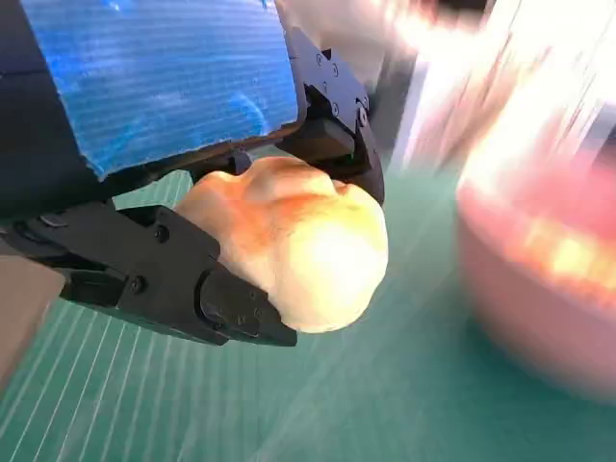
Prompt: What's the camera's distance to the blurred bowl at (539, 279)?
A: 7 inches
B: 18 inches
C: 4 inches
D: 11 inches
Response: A

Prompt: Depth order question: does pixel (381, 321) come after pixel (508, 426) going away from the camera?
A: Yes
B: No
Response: A

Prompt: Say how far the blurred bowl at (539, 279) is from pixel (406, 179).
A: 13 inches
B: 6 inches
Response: A

